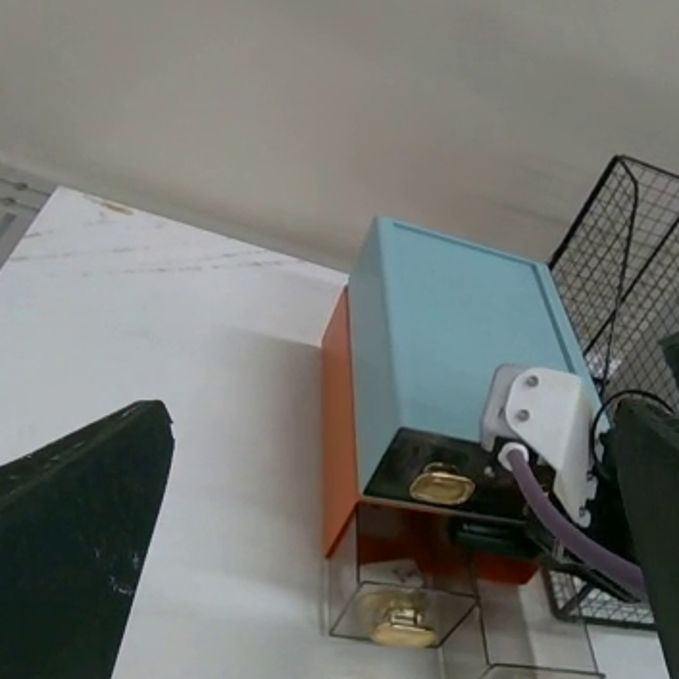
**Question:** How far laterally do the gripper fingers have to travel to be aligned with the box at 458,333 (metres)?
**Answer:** right by 0.038 m

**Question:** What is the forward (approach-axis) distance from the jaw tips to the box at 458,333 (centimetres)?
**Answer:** 25.5 cm

